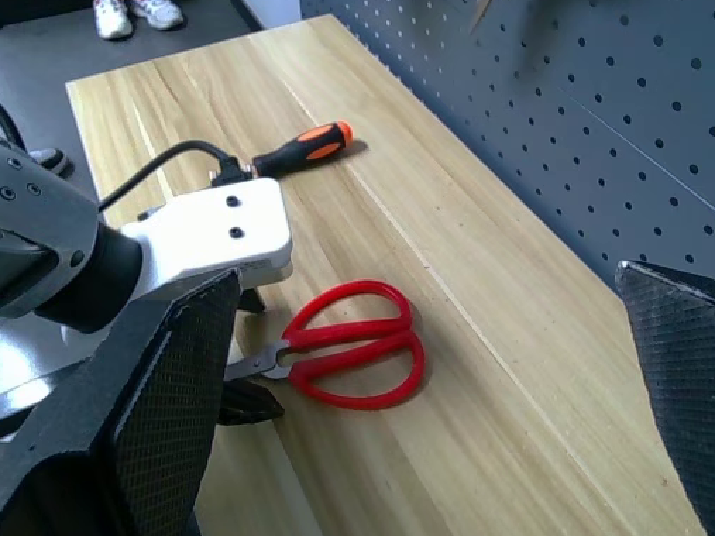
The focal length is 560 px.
I need to know: is the spot at (683, 471) over 6 centimetres from the camera? Yes or no?
Yes
Tell me if the spot at (648, 160) is farther away than the spot at (416, 253). Yes or no?
No
What distance separates the spot at (377, 7) from the camera? Give it in centimeters.
56.3 centimetres
what's the real distance the spot at (264, 511) to the spot at (648, 160)
Give it in centimeters.
29.3 centimetres
How far is the spot at (391, 327) away from the spot at (683, 471)? Give it in centimeters.
27.2 centimetres
How far into the scene is the spot at (264, 511), counting from the camera? Give it in centimeters.
29.5 centimetres
From the camera's point of view, is the spot at (594, 302) more than 86 centimetres away? Yes or no?
No
How far is the spot at (391, 327) from where the picture was taken? Give it in centimeters.
35.2 centimetres
